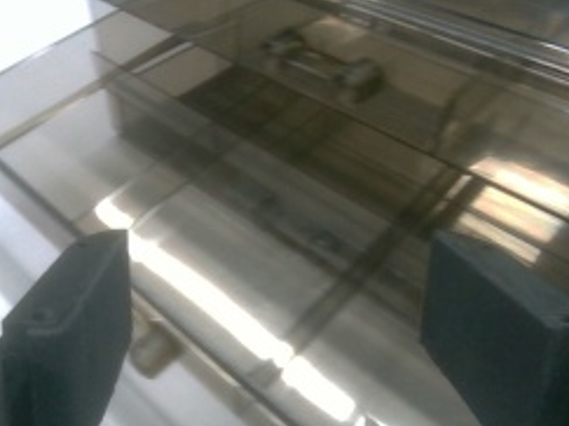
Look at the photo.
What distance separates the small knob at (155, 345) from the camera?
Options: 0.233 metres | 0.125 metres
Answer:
0.125 metres
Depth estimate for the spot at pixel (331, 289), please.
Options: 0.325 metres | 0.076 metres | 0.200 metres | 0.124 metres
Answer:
0.200 metres
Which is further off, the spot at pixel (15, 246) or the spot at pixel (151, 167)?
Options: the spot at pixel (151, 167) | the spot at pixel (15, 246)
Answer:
the spot at pixel (151, 167)
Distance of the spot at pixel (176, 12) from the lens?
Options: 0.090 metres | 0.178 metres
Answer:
0.178 metres
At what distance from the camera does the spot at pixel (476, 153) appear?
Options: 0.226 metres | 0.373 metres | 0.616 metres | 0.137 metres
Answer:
0.137 metres
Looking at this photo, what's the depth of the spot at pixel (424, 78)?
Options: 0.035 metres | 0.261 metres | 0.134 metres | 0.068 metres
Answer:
0.134 metres
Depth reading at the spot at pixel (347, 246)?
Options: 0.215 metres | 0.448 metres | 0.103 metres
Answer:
0.215 metres
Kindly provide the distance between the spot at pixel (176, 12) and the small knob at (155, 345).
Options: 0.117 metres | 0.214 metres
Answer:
0.117 metres
